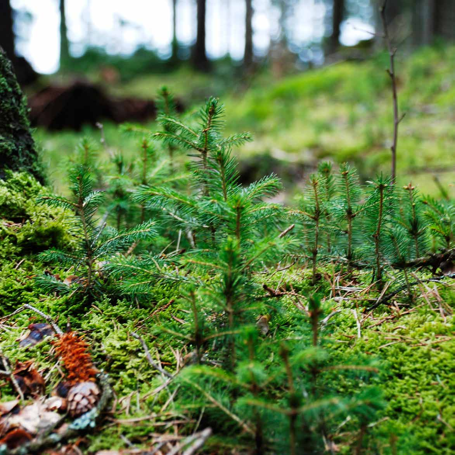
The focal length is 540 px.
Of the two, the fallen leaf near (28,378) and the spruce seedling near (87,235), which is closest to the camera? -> The fallen leaf is closer to the camera.
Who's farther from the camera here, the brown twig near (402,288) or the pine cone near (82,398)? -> The brown twig, by depth.
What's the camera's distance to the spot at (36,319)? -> Roughly 0.617m.
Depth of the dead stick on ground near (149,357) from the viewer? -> 0.556m.
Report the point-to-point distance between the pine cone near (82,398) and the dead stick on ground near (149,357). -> Estimated: 0.076m.
